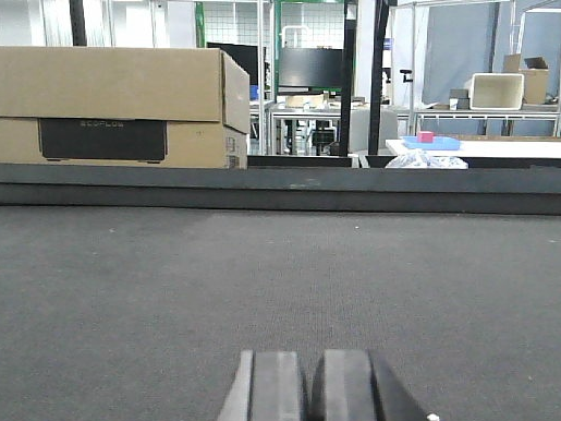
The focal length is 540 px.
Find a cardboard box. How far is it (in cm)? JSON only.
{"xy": [102, 106], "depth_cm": 99.8}
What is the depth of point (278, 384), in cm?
10.1
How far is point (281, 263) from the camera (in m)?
0.718
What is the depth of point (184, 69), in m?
0.974
